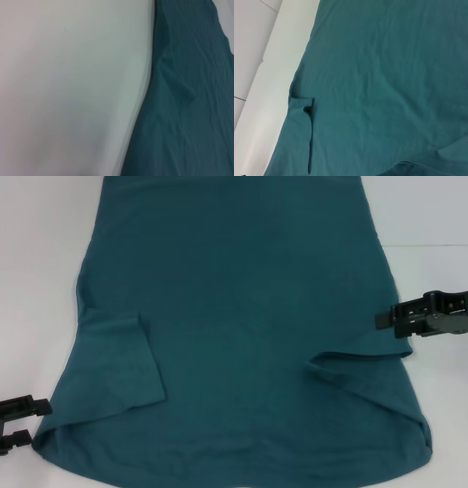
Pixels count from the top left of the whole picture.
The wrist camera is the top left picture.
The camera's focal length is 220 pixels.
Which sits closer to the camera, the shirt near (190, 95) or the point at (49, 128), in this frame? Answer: the point at (49, 128)
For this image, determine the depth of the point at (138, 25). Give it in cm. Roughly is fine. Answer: around 30 centimeters
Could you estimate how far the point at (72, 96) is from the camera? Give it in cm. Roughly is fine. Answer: around 18 centimeters
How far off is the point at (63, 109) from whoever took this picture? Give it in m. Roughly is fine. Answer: around 0.17 meters
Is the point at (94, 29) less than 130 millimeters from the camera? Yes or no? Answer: no
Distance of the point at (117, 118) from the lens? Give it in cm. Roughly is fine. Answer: around 22 centimeters
